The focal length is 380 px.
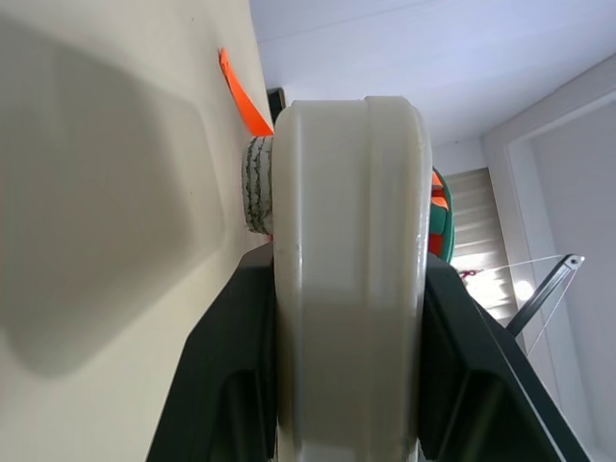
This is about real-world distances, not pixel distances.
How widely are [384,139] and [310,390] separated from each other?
4.6cm

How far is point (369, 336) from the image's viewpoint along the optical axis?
65mm

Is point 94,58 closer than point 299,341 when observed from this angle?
No

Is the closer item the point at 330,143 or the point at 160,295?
the point at 330,143

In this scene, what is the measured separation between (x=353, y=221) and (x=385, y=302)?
1.5 centimetres

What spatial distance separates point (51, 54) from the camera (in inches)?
3.70

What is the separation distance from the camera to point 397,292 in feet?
0.210

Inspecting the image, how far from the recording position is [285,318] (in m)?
0.066

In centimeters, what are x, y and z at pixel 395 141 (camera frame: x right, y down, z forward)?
(1.5, -1.6, 6.6)

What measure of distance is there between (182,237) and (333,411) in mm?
109

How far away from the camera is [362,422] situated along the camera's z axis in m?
0.067

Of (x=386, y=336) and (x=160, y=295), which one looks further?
(x=160, y=295)

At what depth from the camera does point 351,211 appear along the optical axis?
2.57 inches

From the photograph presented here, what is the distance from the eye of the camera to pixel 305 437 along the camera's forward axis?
0.068 meters

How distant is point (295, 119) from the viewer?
6.7cm

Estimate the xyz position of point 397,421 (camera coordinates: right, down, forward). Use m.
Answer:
(0.016, 0.033, 0.066)

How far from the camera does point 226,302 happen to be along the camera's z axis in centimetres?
6.5

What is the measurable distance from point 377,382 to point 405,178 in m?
0.036

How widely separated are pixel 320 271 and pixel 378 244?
0.011 meters

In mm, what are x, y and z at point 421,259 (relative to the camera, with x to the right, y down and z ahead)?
(19, 5, 65)
